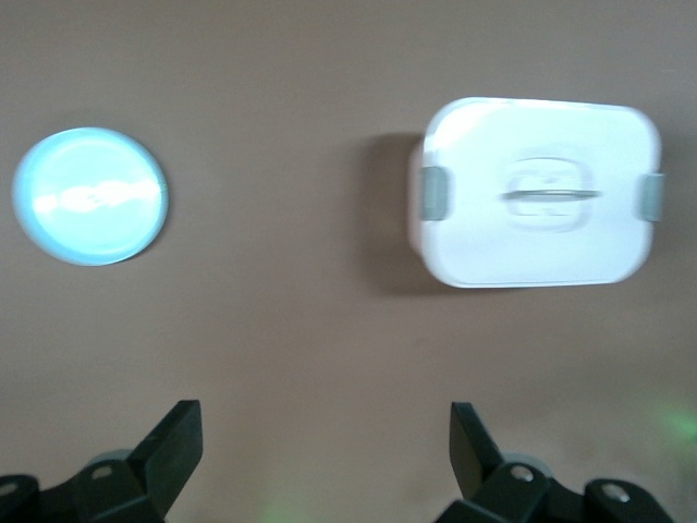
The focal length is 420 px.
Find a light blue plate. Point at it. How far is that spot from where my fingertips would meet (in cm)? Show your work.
Where the fingertips would meet: pixel (325, 425), depth ≈ 16.4 cm
Light blue plate: pixel (90, 190), depth ≈ 57.7 cm
Forward = object depth - fingertip depth = 57.7 - 16.4 = 41.3 cm
Right of the fingertips ≈ -35.0 cm
Down from the fingertips ≈ -16.7 cm
Total distance = sqrt(forward^2 + right^2 + down^2) = sqrt(41.3^2 + (-35.0)^2 + (-16.7)^2) = 56.7 cm
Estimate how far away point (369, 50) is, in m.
0.63
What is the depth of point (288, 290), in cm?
65.5
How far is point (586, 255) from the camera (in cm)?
56.7
